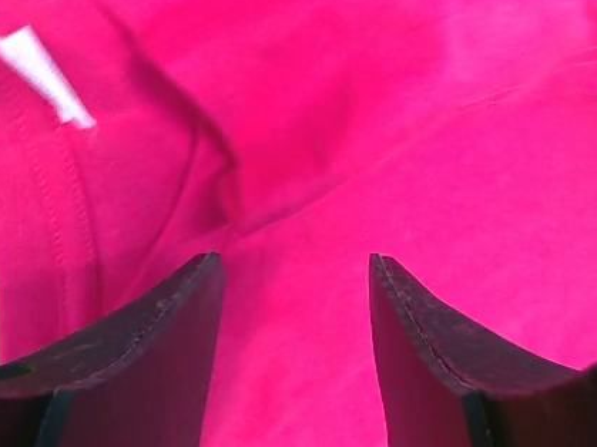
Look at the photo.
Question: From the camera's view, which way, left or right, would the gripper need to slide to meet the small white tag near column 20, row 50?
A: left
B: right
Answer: A

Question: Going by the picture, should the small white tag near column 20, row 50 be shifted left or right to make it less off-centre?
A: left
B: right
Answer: B

